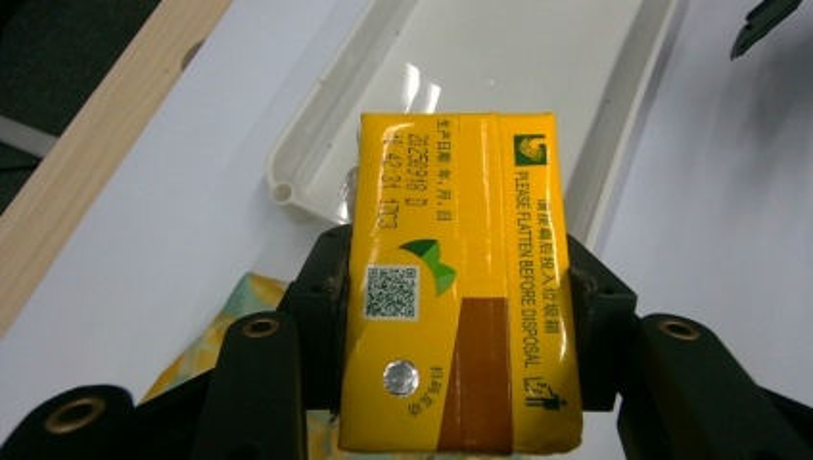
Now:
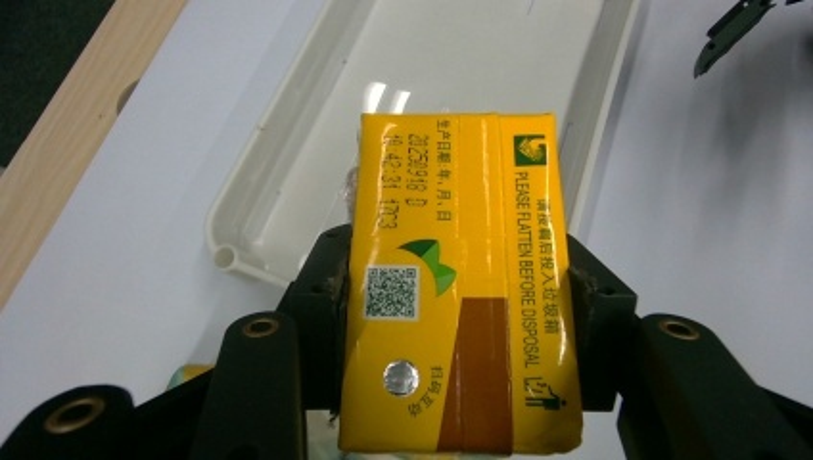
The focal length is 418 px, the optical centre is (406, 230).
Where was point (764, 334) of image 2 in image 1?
[781, 306]
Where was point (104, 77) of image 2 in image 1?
[171, 36]
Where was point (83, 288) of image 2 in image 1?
[144, 219]
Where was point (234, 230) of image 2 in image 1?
[288, 175]
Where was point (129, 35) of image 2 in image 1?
[197, 0]
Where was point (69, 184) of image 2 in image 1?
[134, 130]
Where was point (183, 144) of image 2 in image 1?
[243, 98]
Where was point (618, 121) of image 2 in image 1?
[653, 103]
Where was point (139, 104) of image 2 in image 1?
[204, 60]
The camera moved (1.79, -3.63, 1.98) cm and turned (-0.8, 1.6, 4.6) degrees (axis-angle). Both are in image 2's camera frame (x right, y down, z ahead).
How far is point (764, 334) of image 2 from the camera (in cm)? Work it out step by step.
In image 1: (781, 306)
Lens distortion: small
With the camera's turn undone = (781, 306) rotated by (0.8, -1.6, -4.6) degrees = (764, 269)
Parallax in y = 269 − 334 = -65 px
Pixels from centre = 269 − 230 = 39 px
Depth = (focal length × move down − pixels from centre × move ahead) / parallax = (418 × (-3.63) − 39 × 1.98) / (-65) = (-1517.34 − 77.22) / (-65) = -1594.56 / (-65) = 24.5 cm
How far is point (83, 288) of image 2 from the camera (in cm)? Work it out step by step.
In image 1: (144, 219)
Lens distortion: small
With the camera's turn undone = (144, 219) rotated by (0.8, -1.6, -4.6) degrees = (127, 235)
Parallax in y = 235 − 288 = -53 px
Pixels from centre = 235 − 230 = 5 px
Depth = (focal length × move down − pixels from centre × move ahead) / parallax = (418 × (-3.63) − 5 × 1.98) / (-53) = (-1517.34 − 9.9) / (-53) = -1527.24 / (-53) = 28.8 cm
